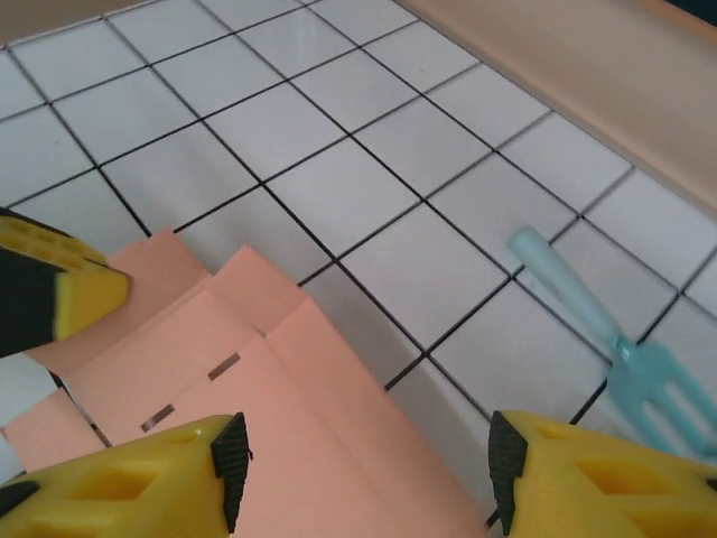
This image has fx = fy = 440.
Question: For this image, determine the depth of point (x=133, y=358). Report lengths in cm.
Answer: 24.1cm

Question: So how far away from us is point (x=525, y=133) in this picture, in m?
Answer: 0.441m

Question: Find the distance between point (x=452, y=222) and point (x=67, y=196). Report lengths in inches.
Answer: 12.5in

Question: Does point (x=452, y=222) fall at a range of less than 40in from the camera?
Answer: yes

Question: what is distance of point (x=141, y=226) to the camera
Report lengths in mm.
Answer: 351mm

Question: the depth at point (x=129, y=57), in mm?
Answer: 452mm

